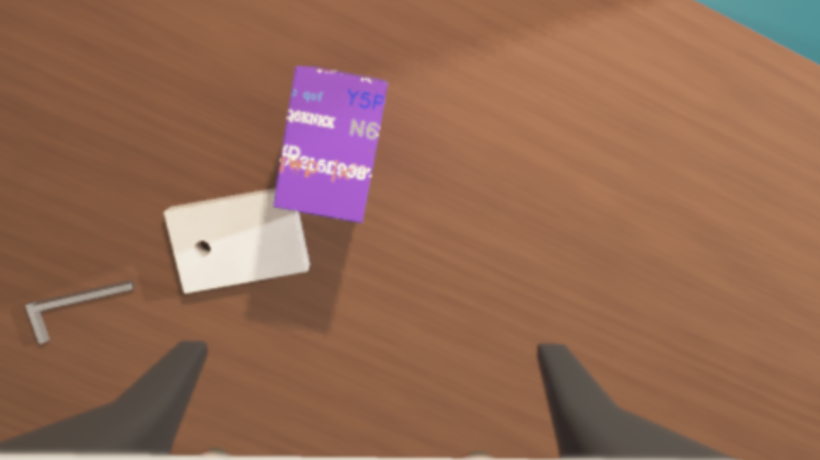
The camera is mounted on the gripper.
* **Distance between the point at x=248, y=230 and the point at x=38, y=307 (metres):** 0.171 meters
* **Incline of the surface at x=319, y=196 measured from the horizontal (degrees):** 0 deg
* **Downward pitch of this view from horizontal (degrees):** 76 deg
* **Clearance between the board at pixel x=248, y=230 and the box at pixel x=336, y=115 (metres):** 0.009 meters
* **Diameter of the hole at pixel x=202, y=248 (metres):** 0.012 meters
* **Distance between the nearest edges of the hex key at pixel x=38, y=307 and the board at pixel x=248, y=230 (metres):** 0.040 meters
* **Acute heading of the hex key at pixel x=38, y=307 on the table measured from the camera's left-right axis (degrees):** 13 deg
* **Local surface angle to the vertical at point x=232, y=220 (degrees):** 90 deg
